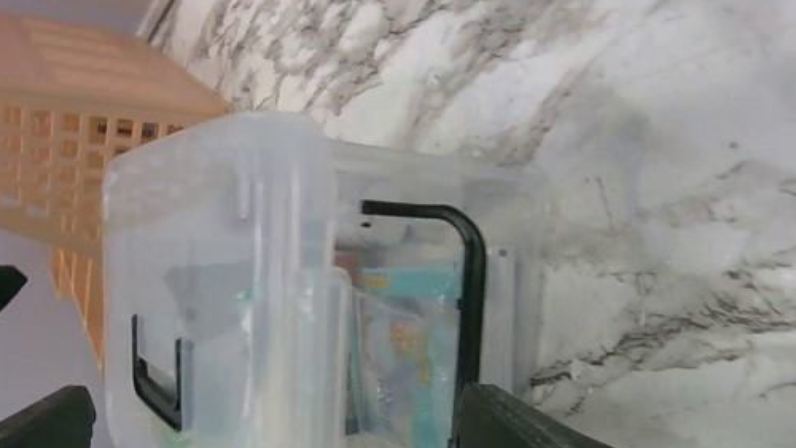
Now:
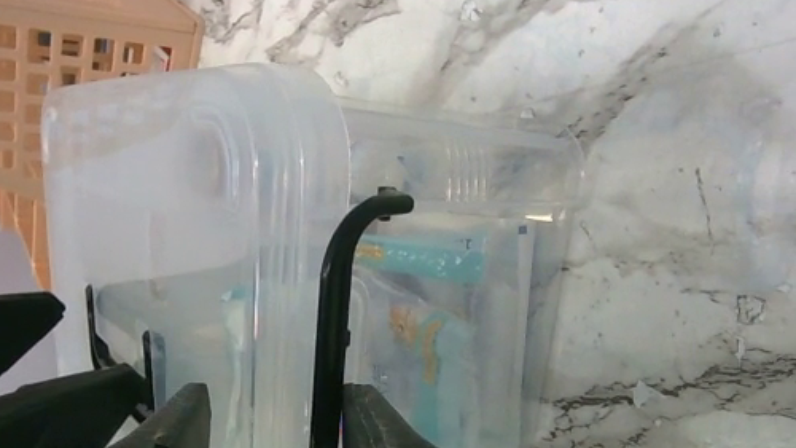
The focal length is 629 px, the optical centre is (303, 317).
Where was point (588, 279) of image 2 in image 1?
[529, 277]
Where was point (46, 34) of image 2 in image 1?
[104, 119]
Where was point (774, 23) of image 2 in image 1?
[636, 63]
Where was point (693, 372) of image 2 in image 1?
[611, 342]
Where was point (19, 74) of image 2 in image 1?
[81, 152]
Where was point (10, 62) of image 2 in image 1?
[74, 143]
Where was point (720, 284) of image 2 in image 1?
[623, 266]
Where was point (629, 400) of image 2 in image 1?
[568, 375]
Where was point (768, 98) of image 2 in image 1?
[639, 118]
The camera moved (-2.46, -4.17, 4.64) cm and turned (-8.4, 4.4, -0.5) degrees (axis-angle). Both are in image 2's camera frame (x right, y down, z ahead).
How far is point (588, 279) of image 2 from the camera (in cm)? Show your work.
Match in image 1: (529, 277)
Lens distortion: small
Without the rotation = (529, 277) rotated by (8.4, -4.4, 0.5) degrees = (480, 187)
Parallax in x = 480 − 588 = -108 px
Pixels from centre = 480 − 303 = 177 px
Depth = (focal length × move right − pixels from centre × move ahead) ÷ parallax = (629 × (-2.46) − 177 × 4.64) ÷ (-108) = (-1547.34 − 821.28) ÷ (-108) = -2368.62 ÷ (-108) = 21.9 cm
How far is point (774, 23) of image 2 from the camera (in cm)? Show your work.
Match in image 1: (636, 63)
Lens distortion: small
Without the rotation = (636, 63) rotated by (8.4, -4.4, 0.5) degrees = (600, -36)
Parallax in x = 600 − 774 = -174 px
Pixels from centre = 600 − 303 = 297 px
Depth = (focal length × move right − pixels from centre × move ahead) ÷ parallax = (629 × (-2.46) − 297 × 4.64) ÷ (-174) = (-1547.34 − 1378.08) ÷ (-174) = -2925.42 ÷ (-174) = 16.8 cm
